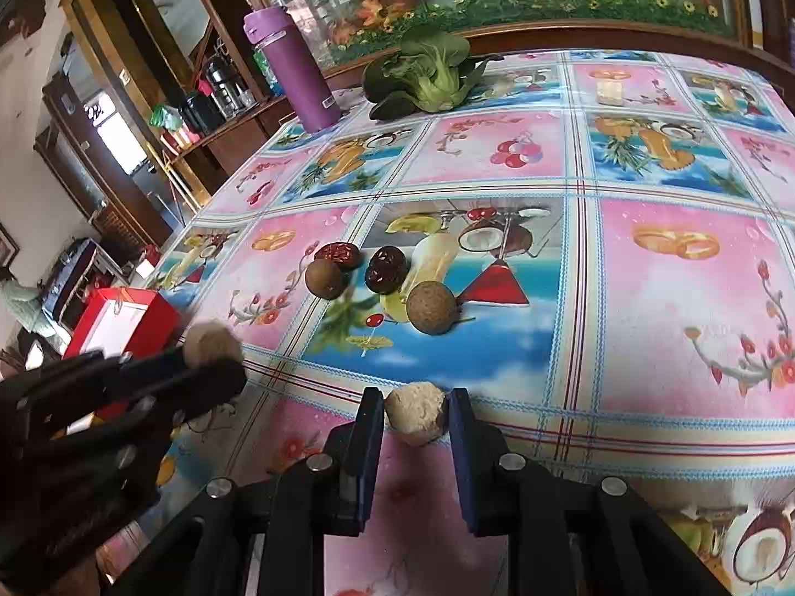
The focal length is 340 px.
Is the brown round fruit @ (433,311) narrow enough relative to a 1.4in gripper opening? Answer yes or no.
yes
When the leafy green vegetable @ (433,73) is moved to the purple bottle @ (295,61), does it go right or left in the photo?
left
Against the purple bottle, is the brown round fruit @ (433,311) positioned right or left in this shot?
right
which way does the brown round fruit @ (433,311) move in the image to get to the purple bottle, up or down?
up
The brown round fruit @ (433,311) is the target. Does the leafy green vegetable need to go farther from the camera or closer to it to reach it? Answer with one word.
closer
Which way does the brown round fruit @ (433,311) have to go in the picture to reach the leafy green vegetable? Up or down?
up
From the camera's viewpoint, does the brown round fruit @ (433,311) sit closer or farther than the purple bottle?
closer
